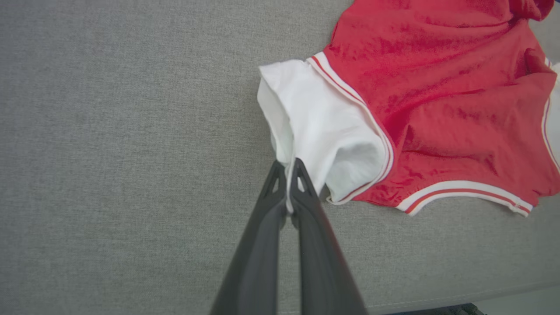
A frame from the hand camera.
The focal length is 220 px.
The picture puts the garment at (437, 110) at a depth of 19.4 centimetres.
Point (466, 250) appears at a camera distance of 19.5 centimetres.
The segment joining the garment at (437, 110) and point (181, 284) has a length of 26.0 centimetres.
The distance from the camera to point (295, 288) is 16.8 centimetres.
